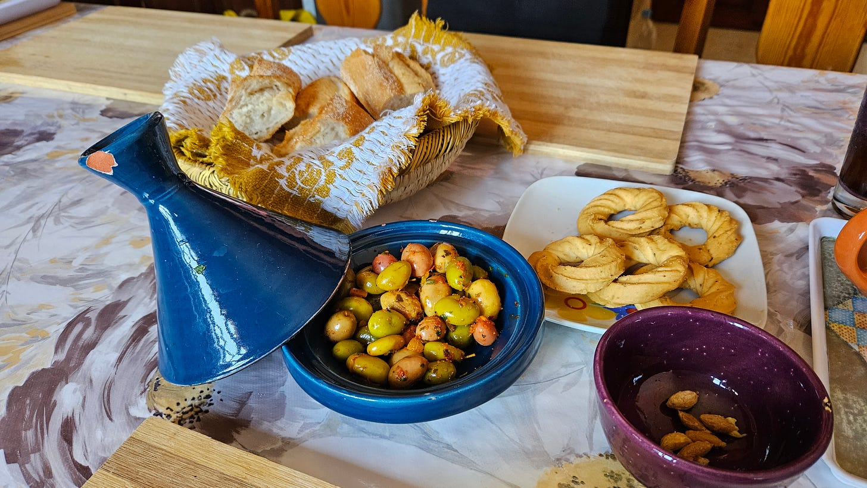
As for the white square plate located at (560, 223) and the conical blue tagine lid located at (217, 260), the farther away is the white square plate.
